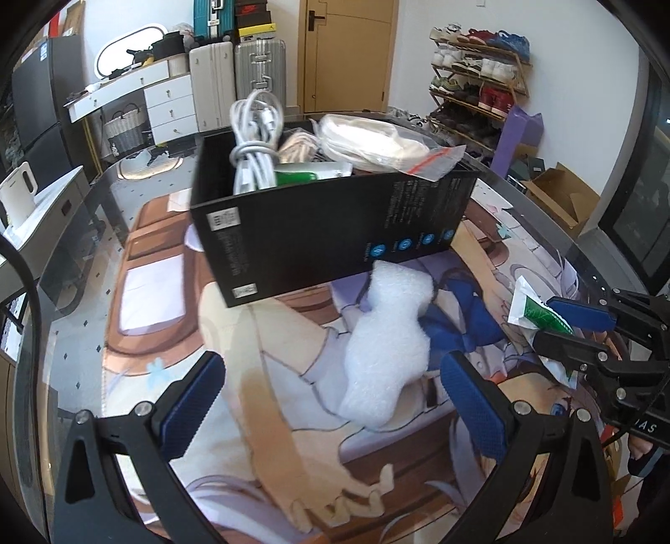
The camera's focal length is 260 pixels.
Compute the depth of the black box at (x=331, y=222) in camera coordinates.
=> approximately 13.3 centimetres
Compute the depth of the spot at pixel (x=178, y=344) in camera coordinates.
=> approximately 13.1 centimetres
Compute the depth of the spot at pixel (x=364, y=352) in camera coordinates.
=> approximately 11.0 centimetres
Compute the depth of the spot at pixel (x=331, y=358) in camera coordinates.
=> approximately 13.4 centimetres
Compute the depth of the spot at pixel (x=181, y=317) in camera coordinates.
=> approximately 14.3 centimetres
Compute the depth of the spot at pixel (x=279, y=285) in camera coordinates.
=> approximately 15.3 centimetres
